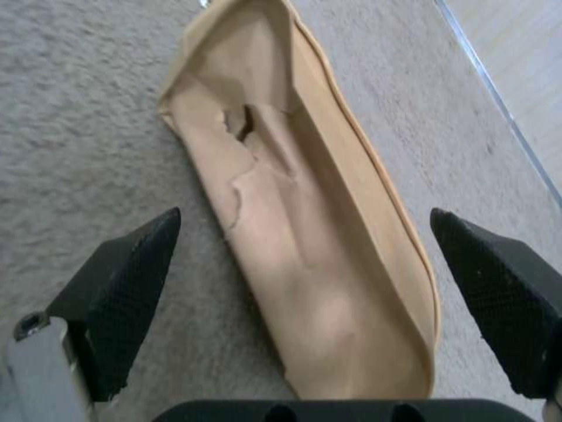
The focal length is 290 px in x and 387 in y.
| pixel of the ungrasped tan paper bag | column 305, row 234 |
